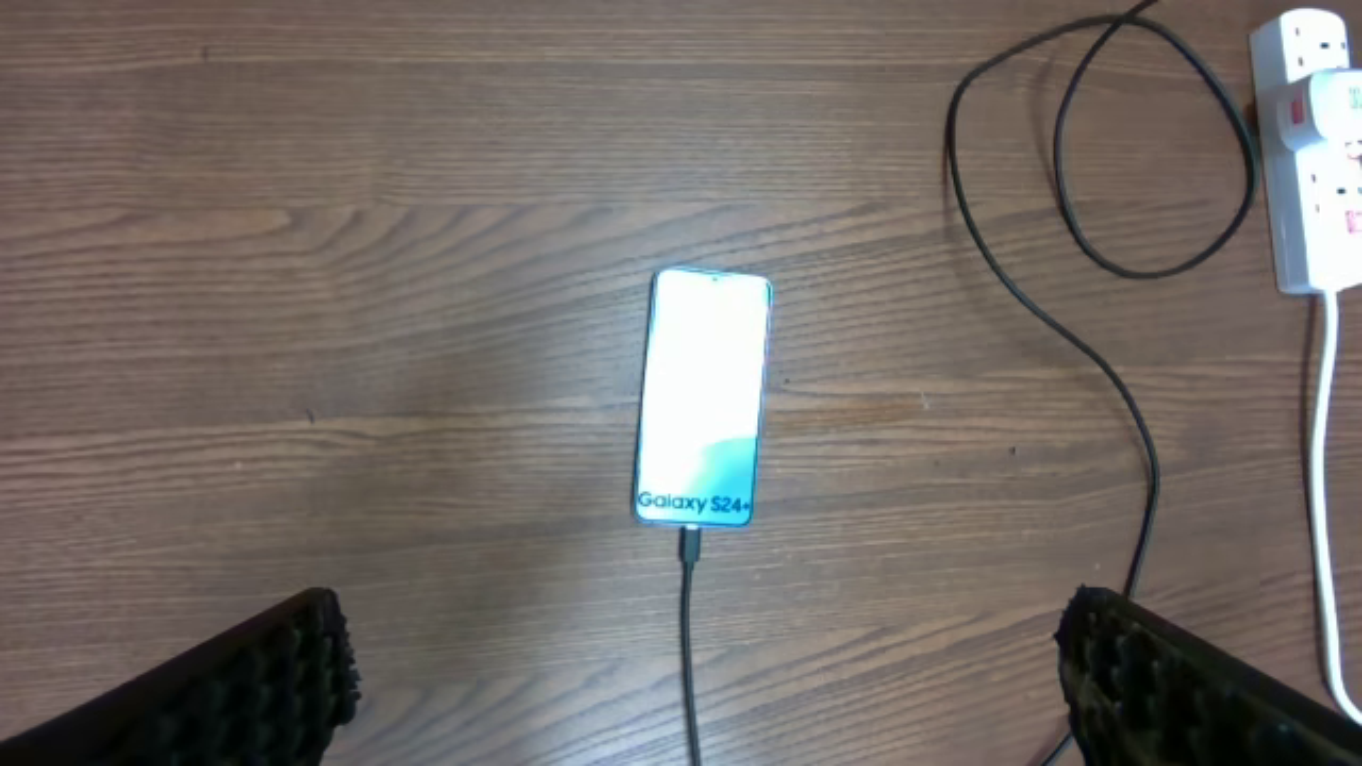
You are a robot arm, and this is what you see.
Moving the white adapter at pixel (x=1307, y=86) only sideways to close the gap with the phone, does it go left or right?
(a) left (b) right
a
In an unaltered print of this photo, which half, right or left, should you tell a friend to check for the white adapter?
(a) left (b) right
b
